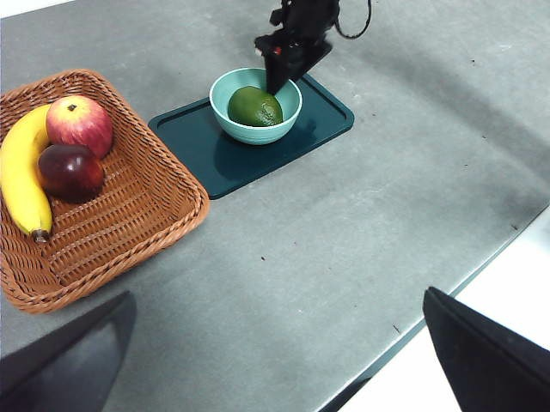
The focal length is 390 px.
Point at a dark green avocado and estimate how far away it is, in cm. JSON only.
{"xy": [254, 106], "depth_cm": 50.2}
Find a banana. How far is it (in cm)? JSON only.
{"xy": [21, 179], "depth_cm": 41.1}
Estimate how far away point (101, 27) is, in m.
0.670
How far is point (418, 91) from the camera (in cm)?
63.9
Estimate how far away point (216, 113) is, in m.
0.495
